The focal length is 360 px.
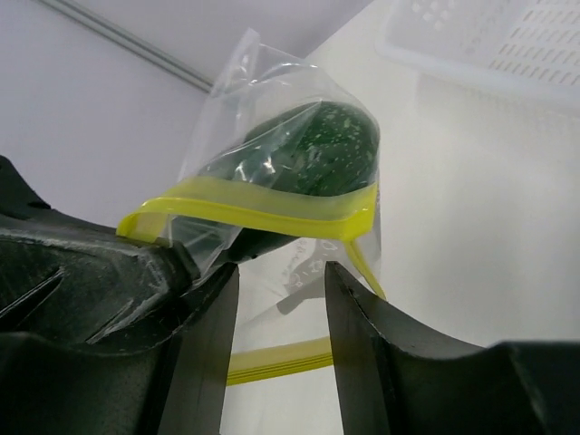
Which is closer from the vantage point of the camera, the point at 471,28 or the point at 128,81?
the point at 471,28

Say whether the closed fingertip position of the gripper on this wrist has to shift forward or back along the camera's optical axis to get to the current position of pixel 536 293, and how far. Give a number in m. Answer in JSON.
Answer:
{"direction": "forward", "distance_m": 0.090}

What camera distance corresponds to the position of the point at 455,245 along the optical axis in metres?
0.302

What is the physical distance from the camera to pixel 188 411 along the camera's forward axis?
7.5 cm

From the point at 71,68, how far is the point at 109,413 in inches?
36.13

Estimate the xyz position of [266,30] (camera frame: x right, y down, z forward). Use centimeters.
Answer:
(-4.7, -38.9, 72.1)

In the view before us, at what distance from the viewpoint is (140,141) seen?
829mm

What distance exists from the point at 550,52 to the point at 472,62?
0.223ft

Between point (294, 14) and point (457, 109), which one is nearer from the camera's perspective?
point (457, 109)

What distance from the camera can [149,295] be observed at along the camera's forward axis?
9.0 cm

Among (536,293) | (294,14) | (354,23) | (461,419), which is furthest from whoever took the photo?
(294,14)

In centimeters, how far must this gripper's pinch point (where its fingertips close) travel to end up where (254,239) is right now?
3.5

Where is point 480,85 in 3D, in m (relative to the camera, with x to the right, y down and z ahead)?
(0.115, -0.081, 0.212)

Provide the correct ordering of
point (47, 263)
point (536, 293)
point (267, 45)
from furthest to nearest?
point (267, 45), point (536, 293), point (47, 263)

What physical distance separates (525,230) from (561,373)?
271 mm

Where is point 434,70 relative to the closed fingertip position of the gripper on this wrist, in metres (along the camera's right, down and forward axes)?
(0.106, -0.127, 0.101)

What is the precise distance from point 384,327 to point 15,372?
0.069m

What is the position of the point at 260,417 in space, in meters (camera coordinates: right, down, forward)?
(-0.037, 0.247, 0.442)

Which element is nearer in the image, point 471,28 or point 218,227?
point 218,227

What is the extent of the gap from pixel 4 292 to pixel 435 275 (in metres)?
0.295

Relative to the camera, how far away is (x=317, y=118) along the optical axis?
117mm

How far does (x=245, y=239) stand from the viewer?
119 mm

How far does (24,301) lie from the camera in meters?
0.100

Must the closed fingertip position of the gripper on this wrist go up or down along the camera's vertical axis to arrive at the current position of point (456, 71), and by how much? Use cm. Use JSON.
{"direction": "up", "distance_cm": 11.8}

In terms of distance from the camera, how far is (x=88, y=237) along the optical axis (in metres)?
0.094

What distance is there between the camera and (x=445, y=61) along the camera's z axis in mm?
242
